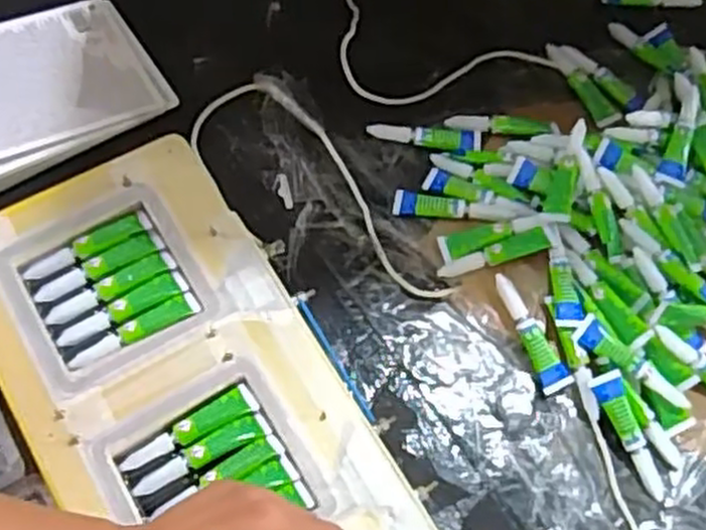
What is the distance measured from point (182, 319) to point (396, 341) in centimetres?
14.0

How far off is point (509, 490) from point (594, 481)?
0.054 meters

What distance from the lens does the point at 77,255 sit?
1.612 ft

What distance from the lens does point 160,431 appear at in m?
0.450

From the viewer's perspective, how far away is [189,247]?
19.60 inches

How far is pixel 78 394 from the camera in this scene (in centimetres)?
45.4

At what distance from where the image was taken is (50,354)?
46.5 centimetres

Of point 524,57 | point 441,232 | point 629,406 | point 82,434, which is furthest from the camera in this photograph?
point 524,57

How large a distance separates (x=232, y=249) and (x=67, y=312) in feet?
0.347

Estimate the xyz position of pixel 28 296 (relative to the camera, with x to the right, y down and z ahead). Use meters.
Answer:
(-0.197, 0.019, 0.480)

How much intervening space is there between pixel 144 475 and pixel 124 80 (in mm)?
292

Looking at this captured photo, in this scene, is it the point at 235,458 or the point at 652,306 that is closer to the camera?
the point at 235,458

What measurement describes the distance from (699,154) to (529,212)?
132mm

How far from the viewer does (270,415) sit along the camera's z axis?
0.458 m

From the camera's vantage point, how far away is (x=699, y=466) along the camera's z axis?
0.499 metres

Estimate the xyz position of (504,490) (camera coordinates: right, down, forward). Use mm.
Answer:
(94, 140, 489)

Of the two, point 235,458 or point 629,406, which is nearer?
point 235,458

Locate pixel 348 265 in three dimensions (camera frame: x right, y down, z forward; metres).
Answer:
(-0.003, 0.000, 0.541)

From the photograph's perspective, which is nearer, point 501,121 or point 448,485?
point 448,485

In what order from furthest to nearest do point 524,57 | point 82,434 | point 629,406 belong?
point 524,57 → point 629,406 → point 82,434

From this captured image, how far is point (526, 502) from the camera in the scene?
0.487 metres

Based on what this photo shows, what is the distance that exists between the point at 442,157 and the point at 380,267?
96 mm

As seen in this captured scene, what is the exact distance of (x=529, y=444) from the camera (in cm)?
49.9
